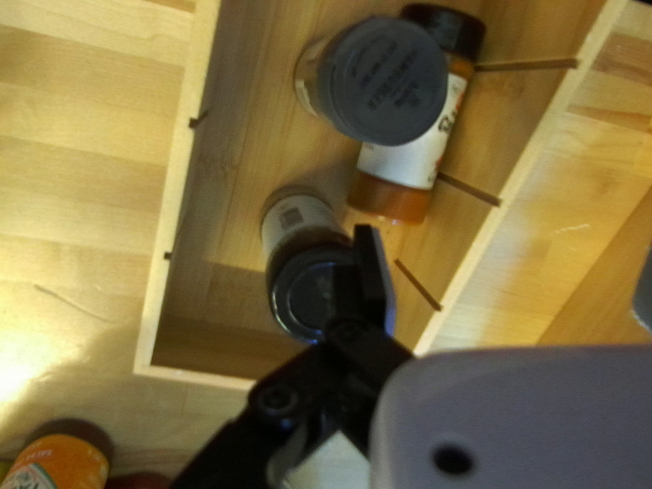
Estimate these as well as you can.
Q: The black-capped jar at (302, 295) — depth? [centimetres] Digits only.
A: 18
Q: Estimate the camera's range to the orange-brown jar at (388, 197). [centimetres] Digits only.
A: 25
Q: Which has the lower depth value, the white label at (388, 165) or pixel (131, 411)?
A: white label at (388, 165)
